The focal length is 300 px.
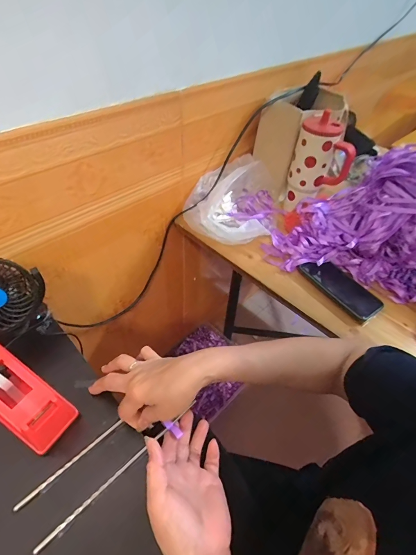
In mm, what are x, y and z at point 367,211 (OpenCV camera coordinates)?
(346, -143, 647)

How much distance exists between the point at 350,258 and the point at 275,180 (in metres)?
0.286

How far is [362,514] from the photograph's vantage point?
27.2 centimetres

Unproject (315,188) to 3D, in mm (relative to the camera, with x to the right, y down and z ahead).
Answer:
(255, -212, 711)

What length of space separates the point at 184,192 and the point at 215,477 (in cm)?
59.2

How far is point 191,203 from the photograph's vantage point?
74.0cm

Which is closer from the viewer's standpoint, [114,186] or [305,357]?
[305,357]

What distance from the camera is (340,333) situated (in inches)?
21.46

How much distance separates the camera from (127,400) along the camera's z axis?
0.358m

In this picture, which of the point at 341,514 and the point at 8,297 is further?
the point at 8,297

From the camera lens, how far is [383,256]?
629 mm

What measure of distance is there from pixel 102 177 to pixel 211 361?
395mm

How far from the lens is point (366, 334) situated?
1.785 feet

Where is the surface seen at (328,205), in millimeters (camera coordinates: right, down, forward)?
(289, -172, 715)

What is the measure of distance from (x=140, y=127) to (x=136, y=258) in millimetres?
307

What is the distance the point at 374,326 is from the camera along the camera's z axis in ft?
1.830

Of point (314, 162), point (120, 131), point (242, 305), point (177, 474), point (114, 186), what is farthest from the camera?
point (242, 305)

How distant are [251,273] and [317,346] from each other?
0.275m

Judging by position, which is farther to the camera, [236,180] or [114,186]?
[236,180]

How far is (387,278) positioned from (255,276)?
0.266 m

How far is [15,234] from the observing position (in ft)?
1.592

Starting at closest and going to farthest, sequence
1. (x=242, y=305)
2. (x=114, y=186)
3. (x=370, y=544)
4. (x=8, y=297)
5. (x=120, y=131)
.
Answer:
(x=370, y=544), (x=8, y=297), (x=120, y=131), (x=114, y=186), (x=242, y=305)

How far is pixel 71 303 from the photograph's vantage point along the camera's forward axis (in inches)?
25.78
